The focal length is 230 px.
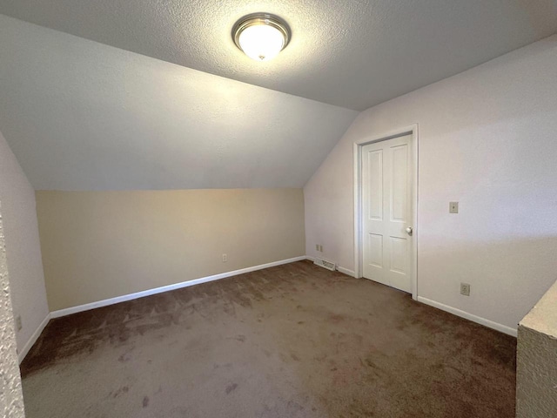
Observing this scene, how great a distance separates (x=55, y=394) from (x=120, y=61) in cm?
246

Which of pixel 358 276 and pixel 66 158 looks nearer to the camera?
pixel 66 158

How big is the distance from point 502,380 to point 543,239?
44.7 inches

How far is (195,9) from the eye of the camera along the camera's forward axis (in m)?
1.39

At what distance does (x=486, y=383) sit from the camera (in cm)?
152

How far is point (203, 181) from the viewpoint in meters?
3.31

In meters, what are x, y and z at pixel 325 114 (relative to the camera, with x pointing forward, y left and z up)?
(3.05, -0.63, 1.26)

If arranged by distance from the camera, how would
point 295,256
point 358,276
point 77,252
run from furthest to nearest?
point 295,256, point 358,276, point 77,252

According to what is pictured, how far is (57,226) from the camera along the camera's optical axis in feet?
8.41

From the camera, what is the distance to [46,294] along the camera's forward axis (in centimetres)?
250

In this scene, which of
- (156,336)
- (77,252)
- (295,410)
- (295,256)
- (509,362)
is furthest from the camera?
(295,256)

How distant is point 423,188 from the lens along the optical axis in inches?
99.9

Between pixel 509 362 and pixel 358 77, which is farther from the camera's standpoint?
pixel 358 77

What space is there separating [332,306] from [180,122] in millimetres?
2642

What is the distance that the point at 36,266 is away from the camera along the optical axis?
2363mm

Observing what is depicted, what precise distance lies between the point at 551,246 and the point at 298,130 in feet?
8.81

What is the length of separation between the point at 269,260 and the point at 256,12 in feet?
11.2

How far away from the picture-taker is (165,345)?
2.03 metres

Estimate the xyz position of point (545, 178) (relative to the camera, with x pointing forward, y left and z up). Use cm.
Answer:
(181, -211, 24)

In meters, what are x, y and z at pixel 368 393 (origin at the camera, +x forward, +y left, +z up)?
(1.49, -0.59, -1.20)

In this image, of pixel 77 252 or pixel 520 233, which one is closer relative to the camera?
pixel 520 233

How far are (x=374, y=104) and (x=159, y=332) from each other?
11.7 feet

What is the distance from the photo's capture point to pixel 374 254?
10.7ft
